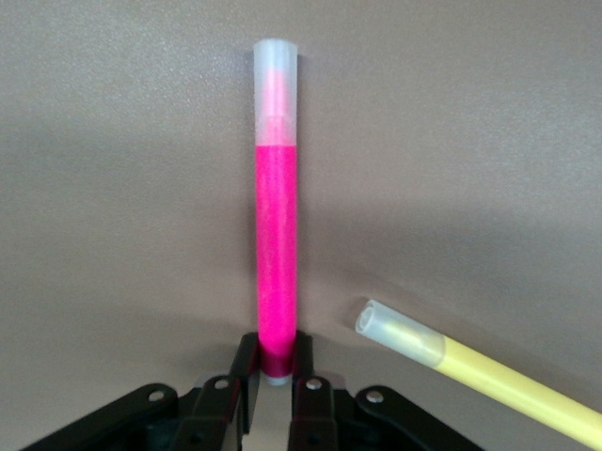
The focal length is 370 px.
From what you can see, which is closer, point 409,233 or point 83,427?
point 83,427

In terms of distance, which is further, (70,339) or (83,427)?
(70,339)

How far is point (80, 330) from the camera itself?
6.16 inches

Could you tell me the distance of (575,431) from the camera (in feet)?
0.515

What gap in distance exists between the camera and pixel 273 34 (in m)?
0.133

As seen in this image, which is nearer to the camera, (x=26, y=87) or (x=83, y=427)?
(x=83, y=427)

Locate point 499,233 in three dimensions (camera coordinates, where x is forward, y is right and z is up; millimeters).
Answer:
(149, 81, -3)

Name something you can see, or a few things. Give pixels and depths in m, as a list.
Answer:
- magenta pen [277, 215]: 0.131 m
- yellow pen [481, 366]: 0.150 m

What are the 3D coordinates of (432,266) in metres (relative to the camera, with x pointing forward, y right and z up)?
(0.152, 0.054, -0.017)

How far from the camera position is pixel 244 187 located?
145 millimetres

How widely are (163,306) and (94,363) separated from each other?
0.139ft

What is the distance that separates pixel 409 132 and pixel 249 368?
0.353ft

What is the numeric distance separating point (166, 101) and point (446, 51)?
4.21 inches

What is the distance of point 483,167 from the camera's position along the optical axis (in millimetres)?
144

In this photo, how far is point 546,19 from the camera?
0.435ft

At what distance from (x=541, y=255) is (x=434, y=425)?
94 mm

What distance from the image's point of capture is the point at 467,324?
0.157 meters

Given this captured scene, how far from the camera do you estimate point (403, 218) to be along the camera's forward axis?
0.148m
